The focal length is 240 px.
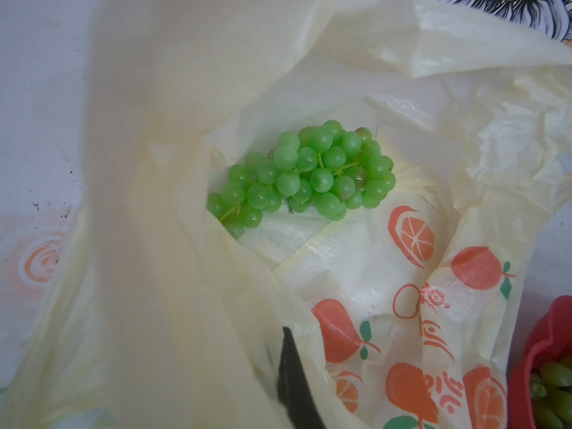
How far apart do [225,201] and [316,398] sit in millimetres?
138

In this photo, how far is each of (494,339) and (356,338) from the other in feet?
0.342

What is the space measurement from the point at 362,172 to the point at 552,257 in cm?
33.2

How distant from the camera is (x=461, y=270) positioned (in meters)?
0.217

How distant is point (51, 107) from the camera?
0.184 meters

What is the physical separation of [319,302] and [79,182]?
7.93 inches

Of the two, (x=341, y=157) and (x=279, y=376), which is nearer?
(x=279, y=376)

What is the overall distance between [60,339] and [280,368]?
5.89 inches

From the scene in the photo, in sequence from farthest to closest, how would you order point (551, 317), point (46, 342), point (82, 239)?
point (551, 317) → point (82, 239) → point (46, 342)

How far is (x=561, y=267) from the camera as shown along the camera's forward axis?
0.331 m

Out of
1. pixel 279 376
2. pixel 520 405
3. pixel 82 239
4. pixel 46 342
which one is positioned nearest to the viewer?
pixel 279 376

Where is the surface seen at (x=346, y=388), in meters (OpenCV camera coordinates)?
(0.042, 0.114, 0.175)

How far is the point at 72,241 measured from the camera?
0.522 feet

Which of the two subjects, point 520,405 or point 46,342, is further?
point 520,405

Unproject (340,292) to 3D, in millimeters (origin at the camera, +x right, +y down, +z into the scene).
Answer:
(46, 62, 209)

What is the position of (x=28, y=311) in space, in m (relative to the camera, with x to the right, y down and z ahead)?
(-0.155, 0.055, 0.142)

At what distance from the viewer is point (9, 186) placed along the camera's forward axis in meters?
0.158

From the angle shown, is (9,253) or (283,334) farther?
(9,253)

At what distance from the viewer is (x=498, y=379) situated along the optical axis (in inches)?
7.22

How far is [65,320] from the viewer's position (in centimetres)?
14.4

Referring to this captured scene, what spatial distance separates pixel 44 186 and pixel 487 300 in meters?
0.352

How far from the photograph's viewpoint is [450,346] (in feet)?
0.621

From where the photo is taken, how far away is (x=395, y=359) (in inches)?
7.82
